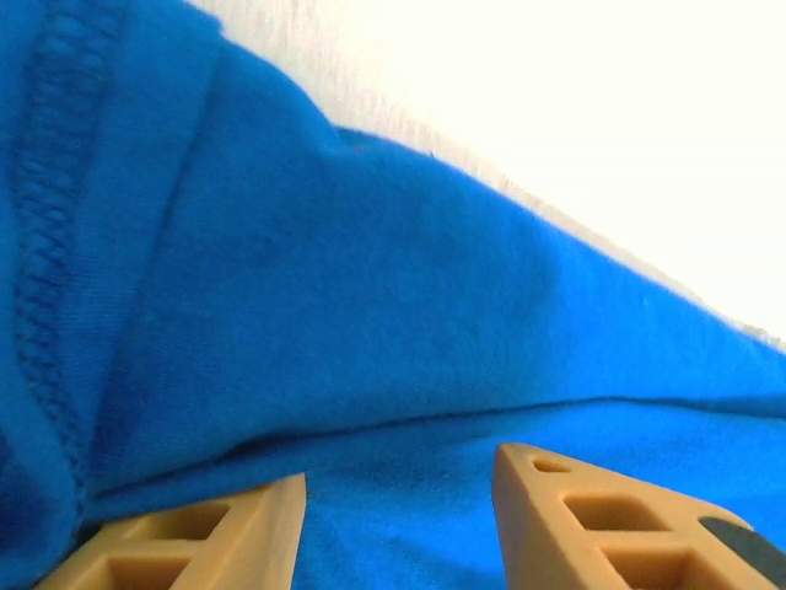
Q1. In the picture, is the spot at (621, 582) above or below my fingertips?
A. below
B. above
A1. A. below

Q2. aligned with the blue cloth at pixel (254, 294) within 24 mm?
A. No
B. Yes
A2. A. No

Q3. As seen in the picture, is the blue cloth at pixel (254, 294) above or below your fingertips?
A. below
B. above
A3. B. above

